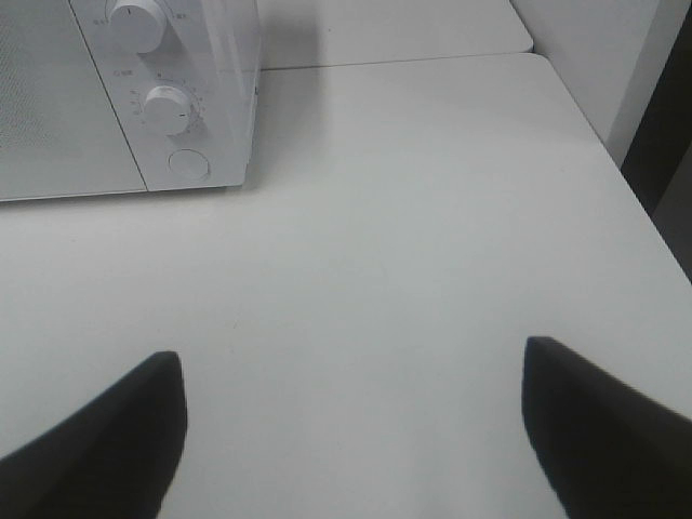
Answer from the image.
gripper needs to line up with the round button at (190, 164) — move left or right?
left
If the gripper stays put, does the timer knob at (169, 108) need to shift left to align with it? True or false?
False.
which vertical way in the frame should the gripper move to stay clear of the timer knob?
down
